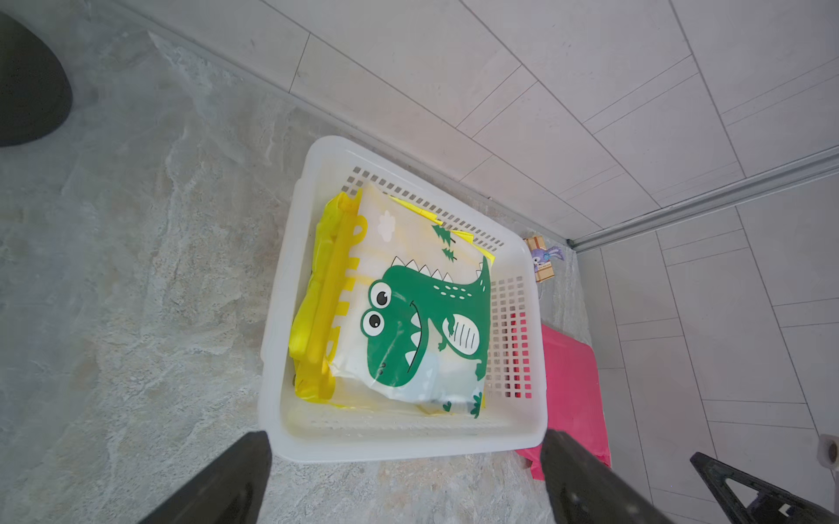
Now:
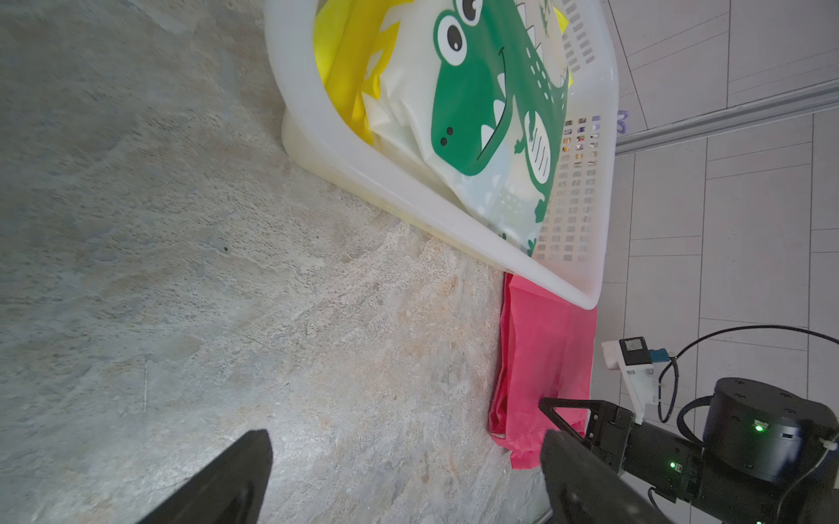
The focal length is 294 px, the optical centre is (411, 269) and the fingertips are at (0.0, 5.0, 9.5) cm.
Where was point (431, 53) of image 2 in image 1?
[360, 337]
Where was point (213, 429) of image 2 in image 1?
out of view
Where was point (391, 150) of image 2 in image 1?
[347, 388]
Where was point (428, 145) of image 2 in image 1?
[369, 379]
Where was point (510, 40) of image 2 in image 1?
[418, 292]
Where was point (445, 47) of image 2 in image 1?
[369, 329]
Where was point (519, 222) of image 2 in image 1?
[461, 387]
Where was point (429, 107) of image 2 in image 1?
[365, 362]
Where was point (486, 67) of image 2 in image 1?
[400, 322]
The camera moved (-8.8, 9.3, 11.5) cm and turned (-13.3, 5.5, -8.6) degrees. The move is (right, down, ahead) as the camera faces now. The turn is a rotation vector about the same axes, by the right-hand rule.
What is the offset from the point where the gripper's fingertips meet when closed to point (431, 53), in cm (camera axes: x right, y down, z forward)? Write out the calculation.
In image 1: (360, 337)
Lens distortion: small, but non-square pixels can throw off triangulation
Estimated depth ≈ 15.7 cm
Right of the camera ≈ 1.1 cm
Down from the camera ≈ -10.9 cm
Offset = (right, down, depth) - fingertips = (1.1, -10.9, 15.7) - (0.0, 5.0, 9.5) = (1.1, -15.9, 6.2) cm
Would closing now pinch that exact spot? no
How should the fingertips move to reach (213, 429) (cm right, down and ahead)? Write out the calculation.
In image 1: out of view, so can't triangulate
Estimated depth ≈ 16.1 cm
Right of the camera ≈ -10.9 cm
Down from the camera ≈ 8.2 cm
Offset = (right, down, depth) - fingertips = (-10.9, 8.2, 16.1) - (0.0, 5.0, 9.5) = (-10.9, 3.2, 6.6) cm
Would closing now pinch that exact spot? no
